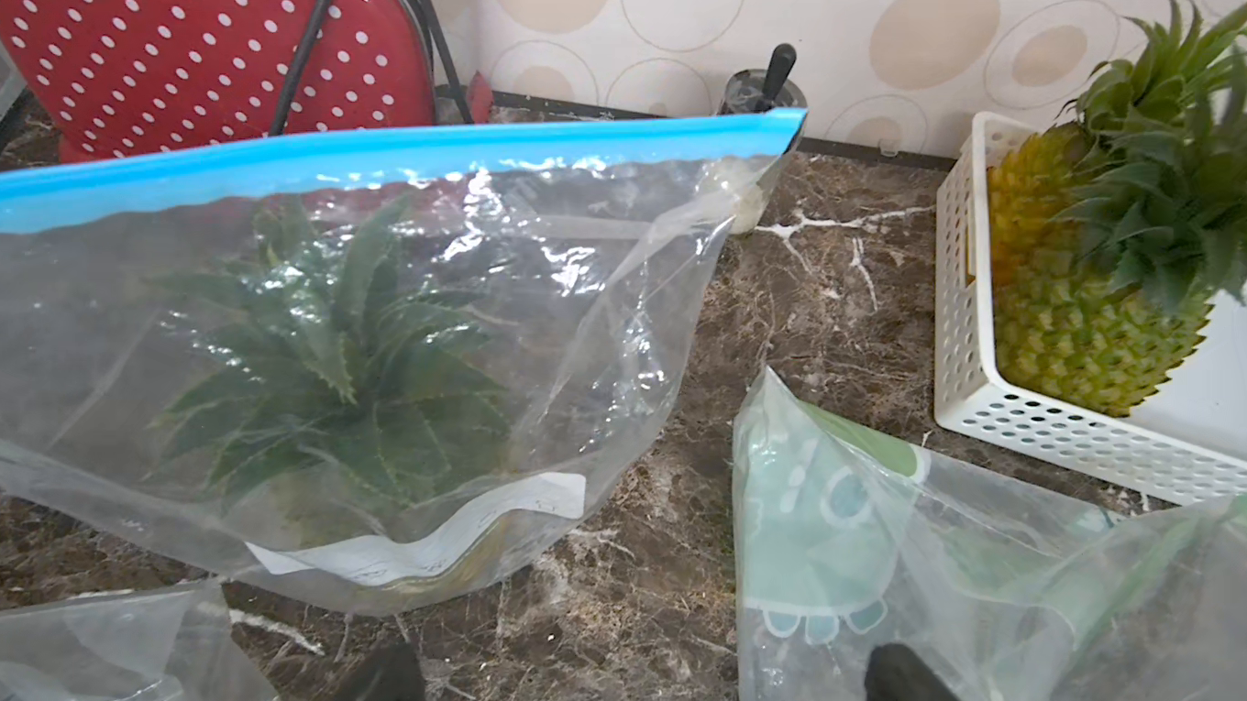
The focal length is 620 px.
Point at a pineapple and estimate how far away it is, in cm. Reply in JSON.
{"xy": [1124, 202], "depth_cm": 39.0}
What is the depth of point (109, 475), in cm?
16.9
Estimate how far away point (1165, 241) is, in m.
0.364
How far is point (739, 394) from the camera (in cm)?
45.5
